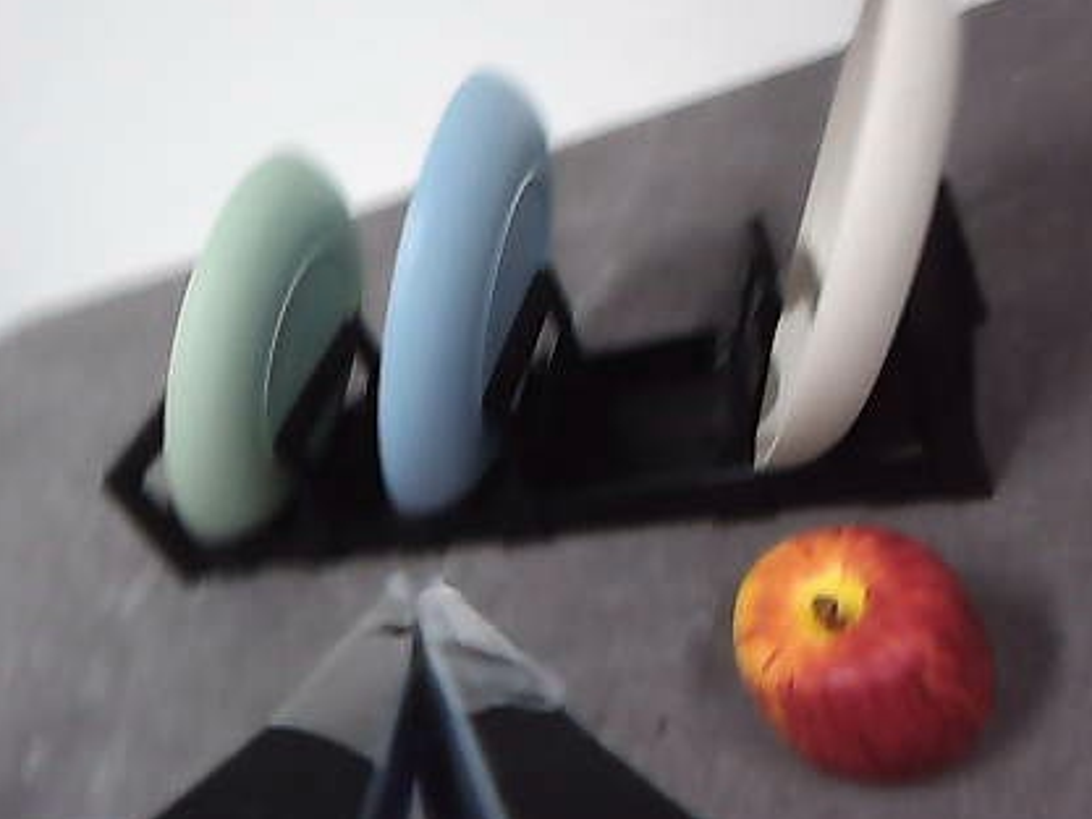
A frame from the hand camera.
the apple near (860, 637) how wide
The apple near (860, 637): about 6.4 cm.
